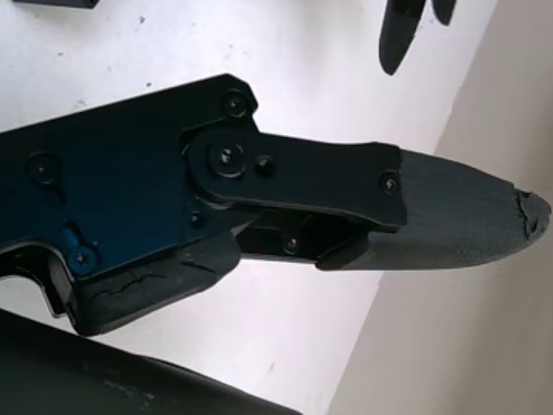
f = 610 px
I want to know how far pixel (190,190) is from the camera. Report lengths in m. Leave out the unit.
0.09

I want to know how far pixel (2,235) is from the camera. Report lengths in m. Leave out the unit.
0.08

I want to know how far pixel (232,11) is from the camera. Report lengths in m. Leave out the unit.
0.32

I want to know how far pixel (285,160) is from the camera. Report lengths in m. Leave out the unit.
0.09

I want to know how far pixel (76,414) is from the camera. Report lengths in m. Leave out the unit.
0.06

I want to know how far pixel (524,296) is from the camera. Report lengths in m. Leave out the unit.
0.77

